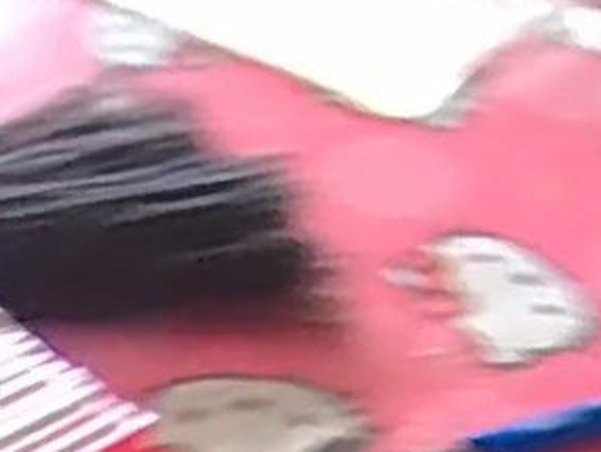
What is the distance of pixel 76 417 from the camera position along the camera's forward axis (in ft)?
1.290

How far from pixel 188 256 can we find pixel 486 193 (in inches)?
6.56

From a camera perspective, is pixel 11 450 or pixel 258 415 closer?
pixel 11 450

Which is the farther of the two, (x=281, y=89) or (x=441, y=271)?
(x=281, y=89)

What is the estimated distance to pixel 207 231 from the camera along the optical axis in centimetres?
55.6

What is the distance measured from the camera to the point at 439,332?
572 millimetres

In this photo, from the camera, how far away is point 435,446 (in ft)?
1.709

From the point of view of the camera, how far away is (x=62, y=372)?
0.405 meters

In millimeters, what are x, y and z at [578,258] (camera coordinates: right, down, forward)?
(121, 14, 626)

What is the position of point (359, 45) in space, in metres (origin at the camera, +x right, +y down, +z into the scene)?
(0.042, -0.130, 1.012)

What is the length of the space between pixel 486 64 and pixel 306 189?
0.190 metres

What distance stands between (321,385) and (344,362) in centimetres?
1.4

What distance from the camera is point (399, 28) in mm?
964

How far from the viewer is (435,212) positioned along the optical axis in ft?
2.076

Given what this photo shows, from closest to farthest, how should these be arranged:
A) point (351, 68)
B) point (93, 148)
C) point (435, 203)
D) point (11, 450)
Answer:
1. point (11, 450)
2. point (93, 148)
3. point (435, 203)
4. point (351, 68)

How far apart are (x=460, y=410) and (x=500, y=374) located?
1.23 inches

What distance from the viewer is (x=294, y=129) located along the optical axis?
65.5cm

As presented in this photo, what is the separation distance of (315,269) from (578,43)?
303 millimetres

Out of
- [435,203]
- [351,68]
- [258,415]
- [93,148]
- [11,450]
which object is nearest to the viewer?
[11,450]

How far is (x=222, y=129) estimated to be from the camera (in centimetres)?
63.8

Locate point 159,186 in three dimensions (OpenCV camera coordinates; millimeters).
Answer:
(-57, -16, 562)

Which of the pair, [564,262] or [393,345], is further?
[564,262]

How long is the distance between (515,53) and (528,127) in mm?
56
